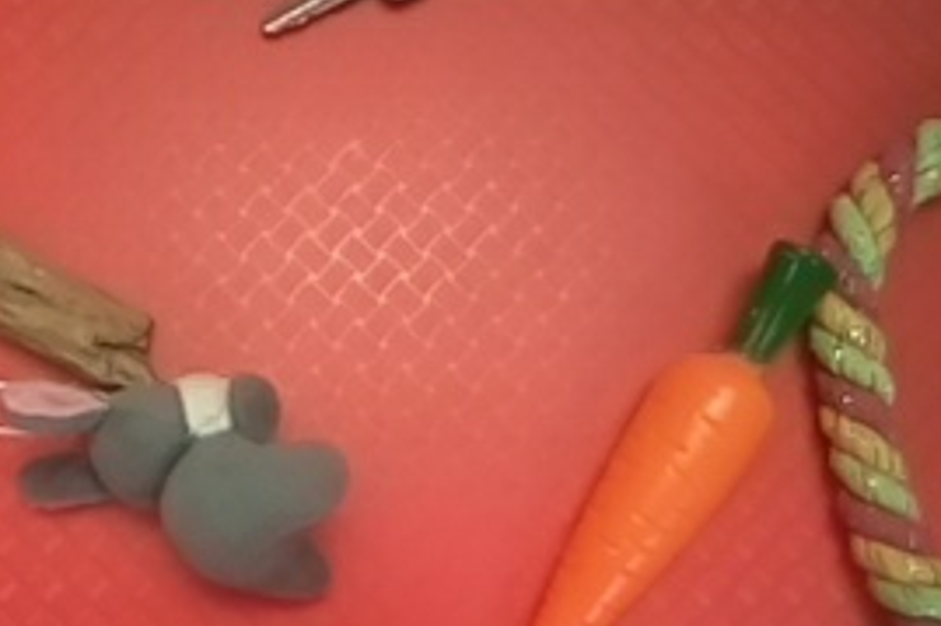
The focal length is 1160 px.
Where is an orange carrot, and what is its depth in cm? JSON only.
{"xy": [655, 501], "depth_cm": 27.8}
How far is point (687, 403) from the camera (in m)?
0.277
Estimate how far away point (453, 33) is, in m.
0.307
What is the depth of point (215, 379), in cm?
27.0
